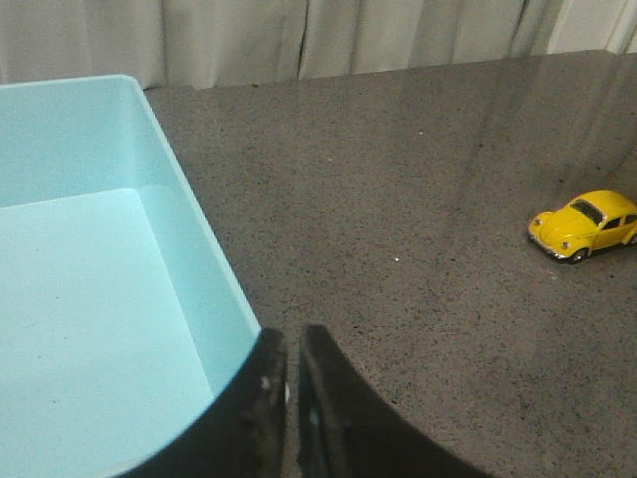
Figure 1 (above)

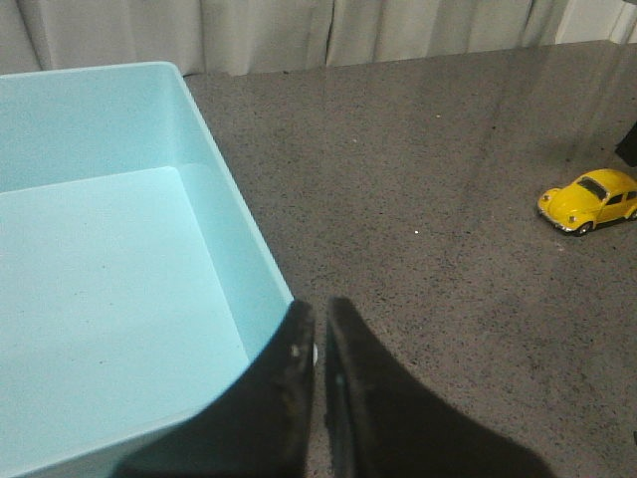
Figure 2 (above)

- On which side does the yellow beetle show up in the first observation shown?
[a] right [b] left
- [a] right
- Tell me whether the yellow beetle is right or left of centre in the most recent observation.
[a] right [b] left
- [a] right
